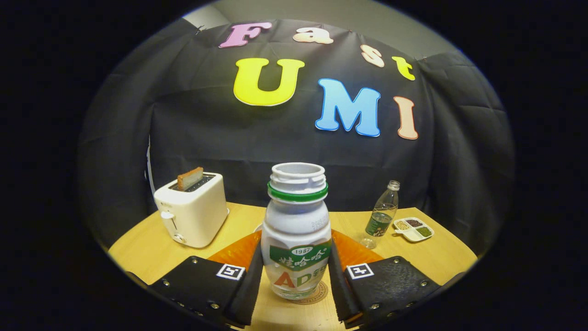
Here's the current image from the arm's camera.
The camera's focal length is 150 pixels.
Prompt: For this image, determine the depth of the white toaster at (193, 213). No need to be exact.
Response: 237 millimeters

Prompt: Tell me the distance between point (305, 227) and the white toaster at (193, 213). No need to be exact.
Response: 265 millimeters

Prompt: Which has the larger distance to the camera, the white plastic bottle at (296, 216) or point (389, 158)?
Response: Point (389, 158)

Prompt: If I'm looking through this camera, how far away is point (288, 222)? No need to be exact.
Response: 91 millimeters

Prompt: Report the depth value at point (245, 116). No need to be exact.
Response: 537 millimeters

Prompt: Compute the depth of point (366, 136) in camera coordinates. No need to be exact.
Response: 637 millimeters

Prompt: How far is point (324, 134) from where the picture was taken? No need to be exact.
Response: 605 millimeters

Prompt: Between point (305, 227) and point (424, 207), which is nearer the lens?
Response: Point (305, 227)

